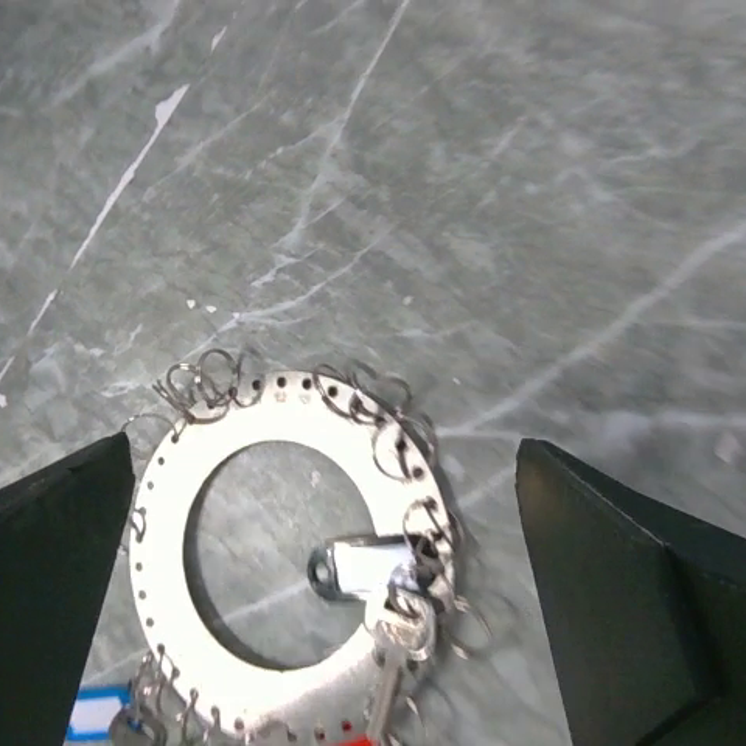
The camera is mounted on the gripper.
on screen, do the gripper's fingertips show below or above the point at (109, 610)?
above

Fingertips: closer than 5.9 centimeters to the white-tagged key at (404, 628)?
nope

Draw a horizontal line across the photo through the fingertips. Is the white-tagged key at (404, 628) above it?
nope

